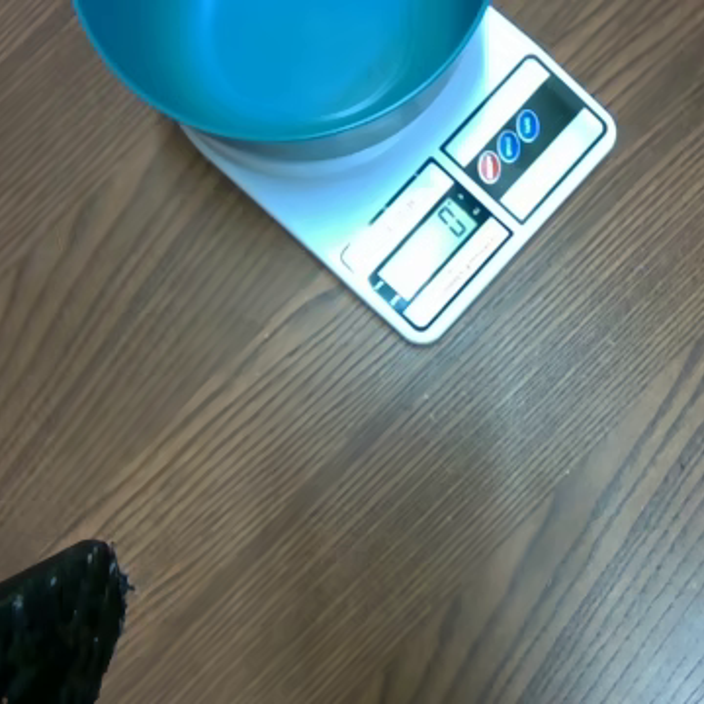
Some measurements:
> In the approach direction, what's the distance between the fingertips and the blue bowl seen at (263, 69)?
Roughly 26.0 centimetres
> Where's the blue bowl relative to the claw, left or right?
Left
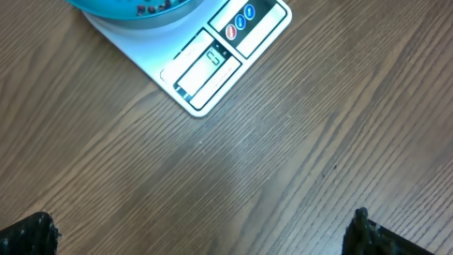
> In the approach direction, what's the distance between the fingertips and the white scale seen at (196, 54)?
Roughly 23.9 centimetres
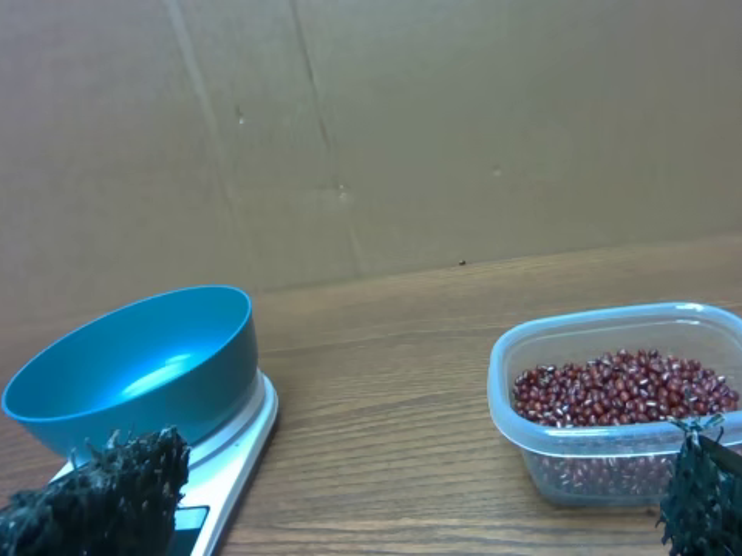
> In the approach direction, what's the distance between the fingertips and the white scale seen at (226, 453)?
Roughly 19.9 centimetres
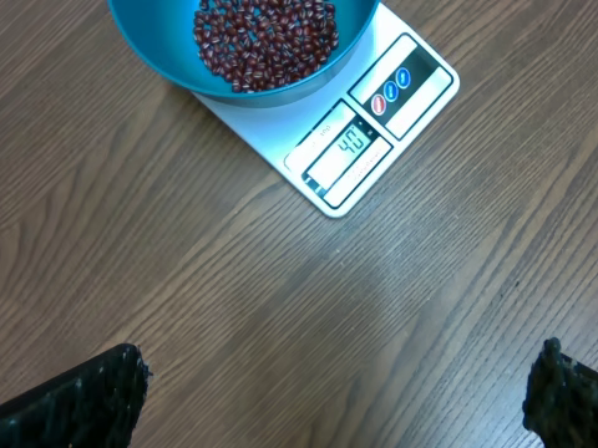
> In the approach direction, what's the distance between the fingertips and the white scale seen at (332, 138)?
Roughly 23.8 centimetres
